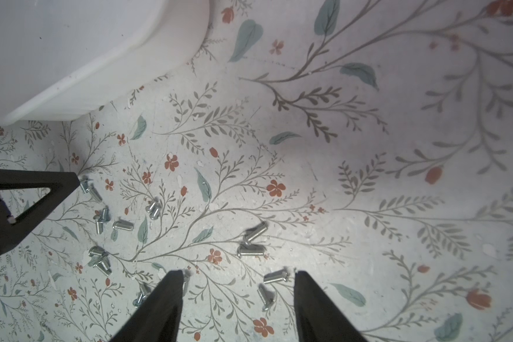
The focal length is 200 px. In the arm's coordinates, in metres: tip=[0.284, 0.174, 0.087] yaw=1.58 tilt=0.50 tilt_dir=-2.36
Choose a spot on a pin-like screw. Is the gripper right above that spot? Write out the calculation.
Pin-like screw: pixel (267, 302)
Spot straight below the gripper: (271, 224)
Error right in the image ≈ -0.002 m
Error up in the image ≈ -0.067 m
Image right, in the arm's axes = (cos(yaw), sin(yaw)) = (cos(1.58), sin(1.58)) = (-0.009, 1.000)
Image up, in the arm's axes = (-sin(yaw), cos(yaw)) = (-1.000, -0.009)
Move = error right × image right + error up × image up = -0.002 × (-0.009, 1.000) + (-0.067) × (-1.000, -0.009) = (0.067, -0.001) m
Goal = tip + move = (0.284, 0.174) + (0.067, -0.001) = (0.351, 0.173) m
Length of the move = √(0.067² + (-0.001)²) = 0.067 m
Lined up (within 0.02 m)? 0.067 ≥ 0.02, so no
